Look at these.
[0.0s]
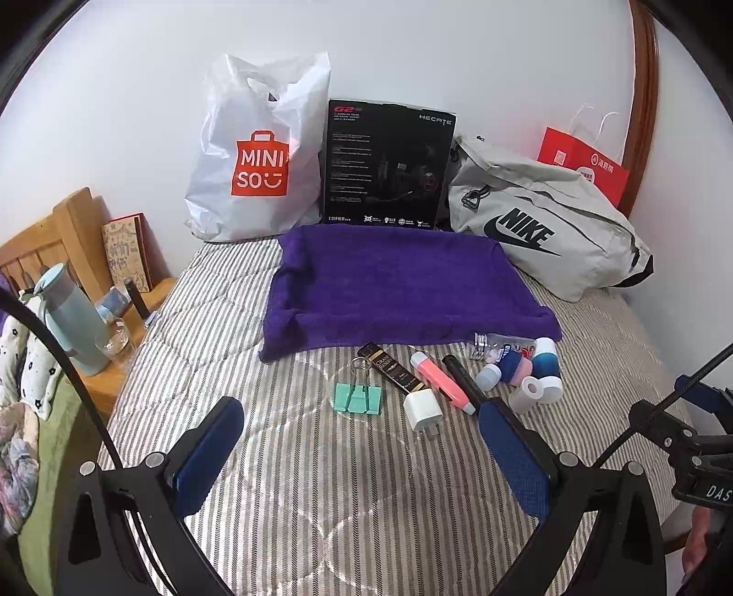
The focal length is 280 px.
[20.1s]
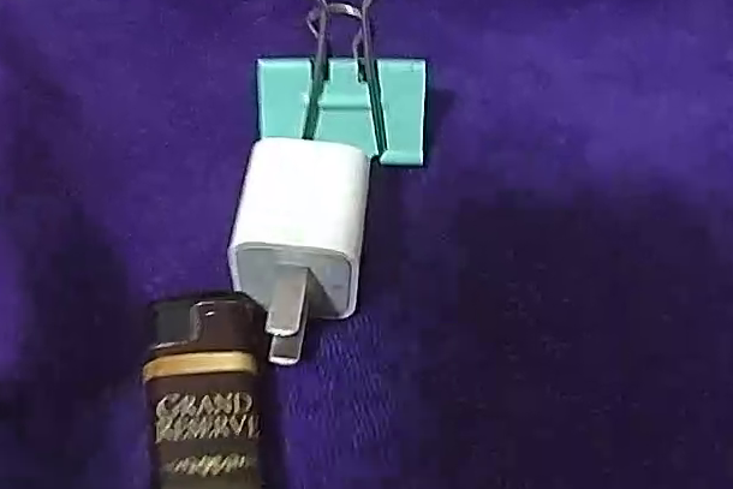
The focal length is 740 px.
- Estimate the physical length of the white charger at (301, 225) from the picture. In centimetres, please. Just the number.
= 4.5
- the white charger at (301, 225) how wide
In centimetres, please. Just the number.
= 2.6
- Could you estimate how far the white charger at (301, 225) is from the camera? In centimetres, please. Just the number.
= 14.3
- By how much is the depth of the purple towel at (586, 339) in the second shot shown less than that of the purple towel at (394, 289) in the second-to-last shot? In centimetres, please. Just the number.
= 21.9
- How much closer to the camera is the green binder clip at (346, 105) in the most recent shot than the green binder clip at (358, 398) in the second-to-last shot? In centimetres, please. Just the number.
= 8.1
